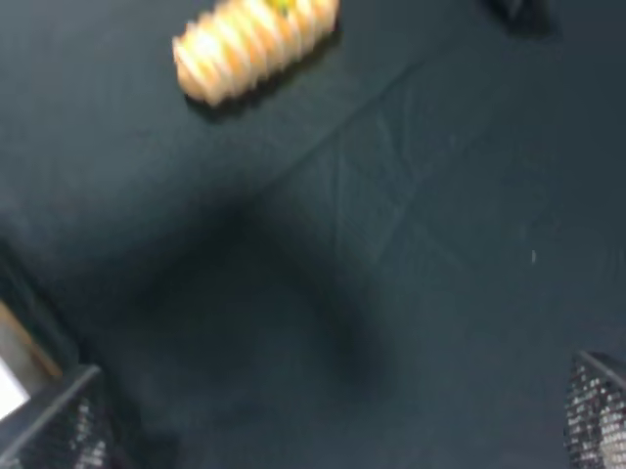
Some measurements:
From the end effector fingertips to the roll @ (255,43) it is 38 centimeters.
